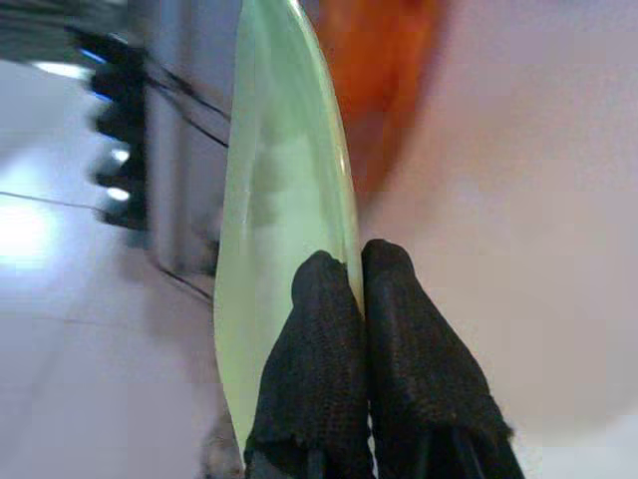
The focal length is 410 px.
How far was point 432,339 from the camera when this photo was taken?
0.064m

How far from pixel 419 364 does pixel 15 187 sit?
3.270ft

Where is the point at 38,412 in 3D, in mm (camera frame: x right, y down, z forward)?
(-394, 237, 553)

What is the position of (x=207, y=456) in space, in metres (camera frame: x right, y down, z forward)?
(-0.166, 0.314, 0.582)

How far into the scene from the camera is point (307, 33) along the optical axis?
89mm

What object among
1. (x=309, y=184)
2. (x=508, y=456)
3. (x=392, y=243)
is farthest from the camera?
(x=309, y=184)

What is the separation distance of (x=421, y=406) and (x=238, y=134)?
0.576ft

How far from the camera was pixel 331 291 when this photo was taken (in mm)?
74

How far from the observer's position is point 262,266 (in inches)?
7.45

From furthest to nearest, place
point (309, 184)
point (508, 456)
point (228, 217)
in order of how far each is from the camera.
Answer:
point (228, 217) > point (309, 184) > point (508, 456)

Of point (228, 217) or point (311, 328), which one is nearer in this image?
point (311, 328)

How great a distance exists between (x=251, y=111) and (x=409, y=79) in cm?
13.2

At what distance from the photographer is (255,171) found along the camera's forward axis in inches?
7.54

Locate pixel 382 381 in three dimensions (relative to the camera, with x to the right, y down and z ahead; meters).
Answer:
(0.010, 0.022, 0.063)

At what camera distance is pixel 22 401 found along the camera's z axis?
55.7 cm

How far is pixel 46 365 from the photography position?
0.598 meters

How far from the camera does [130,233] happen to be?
82.1 centimetres

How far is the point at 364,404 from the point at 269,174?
135 mm

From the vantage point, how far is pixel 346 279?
0.257ft

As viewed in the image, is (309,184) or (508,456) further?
(309,184)

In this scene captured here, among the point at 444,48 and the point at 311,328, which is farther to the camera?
the point at 444,48

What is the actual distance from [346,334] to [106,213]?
763mm

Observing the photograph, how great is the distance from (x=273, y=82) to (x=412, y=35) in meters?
0.155
